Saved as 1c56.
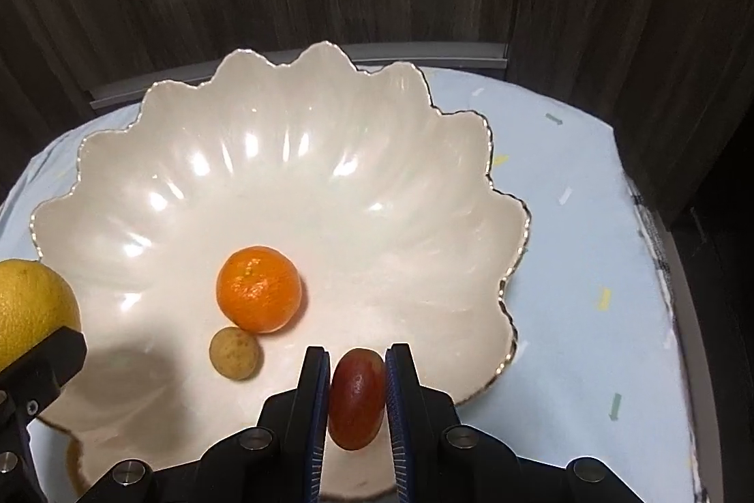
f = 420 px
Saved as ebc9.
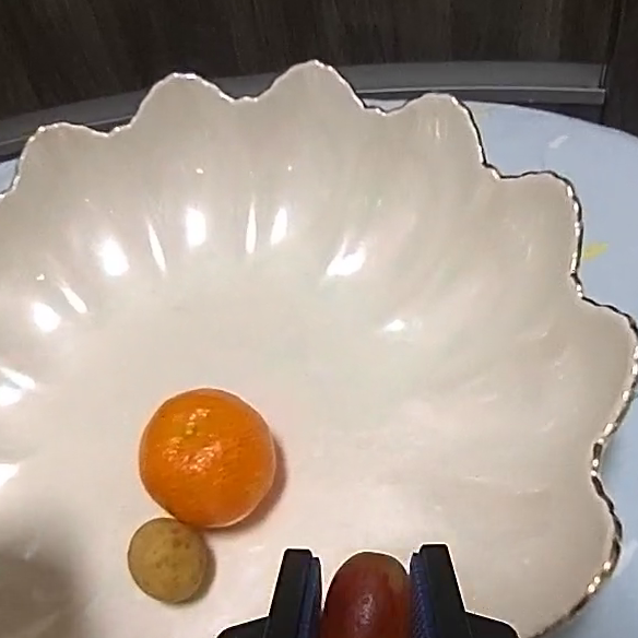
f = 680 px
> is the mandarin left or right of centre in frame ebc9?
left
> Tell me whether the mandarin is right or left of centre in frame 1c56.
left
